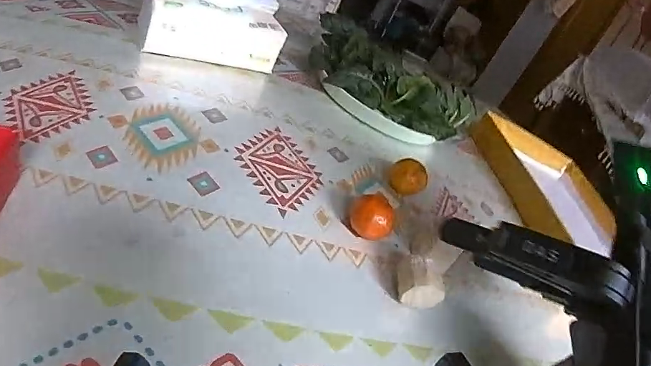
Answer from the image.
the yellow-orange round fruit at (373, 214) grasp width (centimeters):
3.2
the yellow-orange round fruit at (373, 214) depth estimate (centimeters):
30.0
